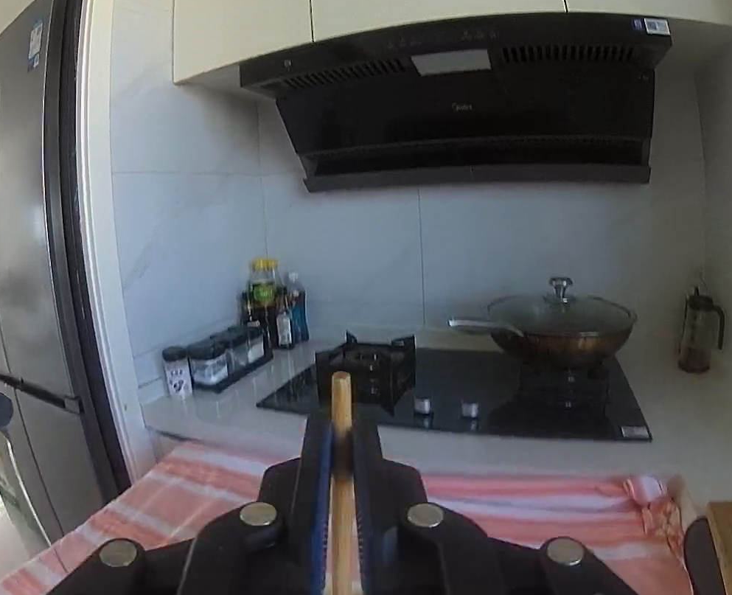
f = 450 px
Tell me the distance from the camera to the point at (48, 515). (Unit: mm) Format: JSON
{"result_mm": 1172}
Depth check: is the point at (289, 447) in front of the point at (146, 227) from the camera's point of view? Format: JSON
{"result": true}
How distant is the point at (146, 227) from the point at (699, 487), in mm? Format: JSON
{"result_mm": 1122}
